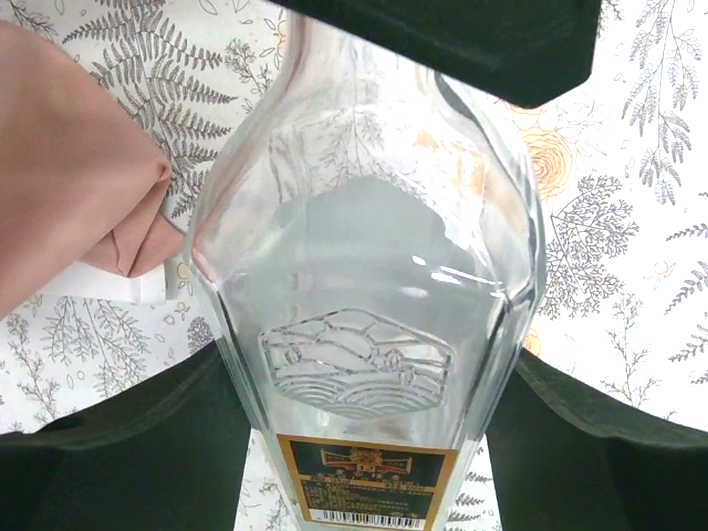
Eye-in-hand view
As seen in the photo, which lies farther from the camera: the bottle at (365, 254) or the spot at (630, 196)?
spot at (630, 196)
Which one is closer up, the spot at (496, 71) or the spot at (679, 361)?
spot at (496, 71)
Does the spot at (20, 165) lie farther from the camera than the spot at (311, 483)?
yes
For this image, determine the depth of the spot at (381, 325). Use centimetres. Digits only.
9
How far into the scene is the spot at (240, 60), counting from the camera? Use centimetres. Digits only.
28
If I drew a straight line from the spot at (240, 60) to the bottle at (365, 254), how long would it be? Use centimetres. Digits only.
23
